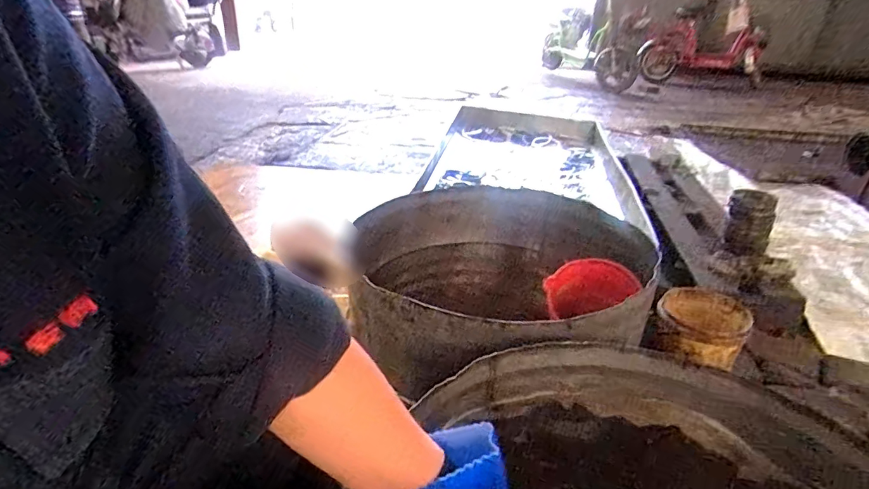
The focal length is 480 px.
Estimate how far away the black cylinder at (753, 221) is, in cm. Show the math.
Endpoints: (750, 189), (750, 255)
Real size ≈ 19.2 cm
Size in the image = 255 - 189 = 66 px
Depth = focal length × real size / size in the image = 480 × 19.2 / 66 = 139.6 cm
